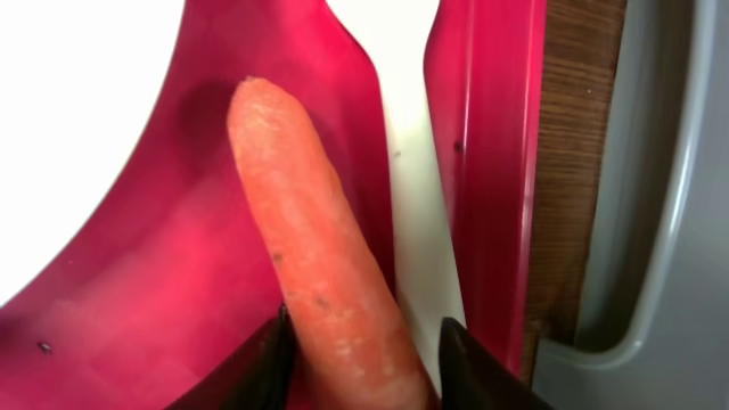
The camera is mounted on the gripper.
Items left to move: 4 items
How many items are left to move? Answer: There are 4 items left to move.
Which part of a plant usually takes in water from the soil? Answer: The roots
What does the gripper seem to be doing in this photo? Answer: It seems to be picking up or putting down a carrot-like object on a tray.
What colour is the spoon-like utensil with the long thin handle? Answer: White
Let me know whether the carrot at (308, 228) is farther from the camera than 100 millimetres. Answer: No
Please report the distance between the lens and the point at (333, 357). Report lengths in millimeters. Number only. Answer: 76
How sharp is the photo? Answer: Somewhat soft and blurry
